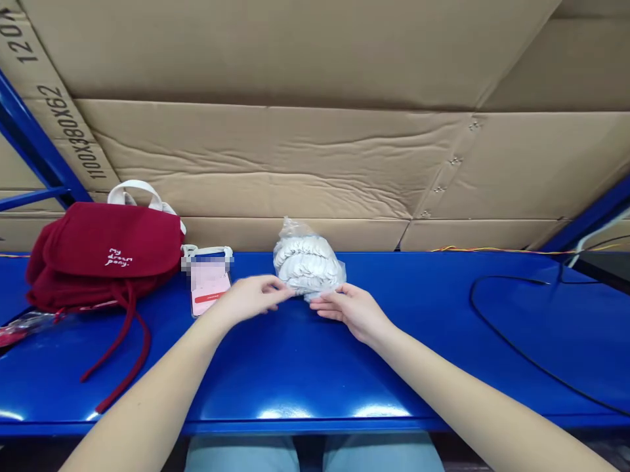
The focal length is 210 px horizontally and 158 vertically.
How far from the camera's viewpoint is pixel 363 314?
0.971 feet

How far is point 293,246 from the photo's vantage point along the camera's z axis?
40.1cm

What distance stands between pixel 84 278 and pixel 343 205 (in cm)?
51.5

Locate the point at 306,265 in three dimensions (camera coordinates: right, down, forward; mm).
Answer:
(-16, 69, 366)

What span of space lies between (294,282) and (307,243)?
10.1 centimetres

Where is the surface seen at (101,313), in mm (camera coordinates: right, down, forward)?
(-494, 239, 409)

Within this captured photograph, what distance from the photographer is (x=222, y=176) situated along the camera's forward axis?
0.410 m

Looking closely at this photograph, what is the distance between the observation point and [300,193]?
1.502 feet

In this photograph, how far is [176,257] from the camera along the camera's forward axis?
1.166 feet

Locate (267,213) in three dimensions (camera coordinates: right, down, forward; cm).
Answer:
(-11.0, -7.0, 47.1)

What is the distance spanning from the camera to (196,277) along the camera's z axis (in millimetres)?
402

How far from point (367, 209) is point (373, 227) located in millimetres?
69

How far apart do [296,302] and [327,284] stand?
0.246ft

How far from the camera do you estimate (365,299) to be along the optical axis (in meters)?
0.329

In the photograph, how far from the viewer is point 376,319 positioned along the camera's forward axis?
29.1 cm

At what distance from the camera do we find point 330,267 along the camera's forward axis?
14.62 inches
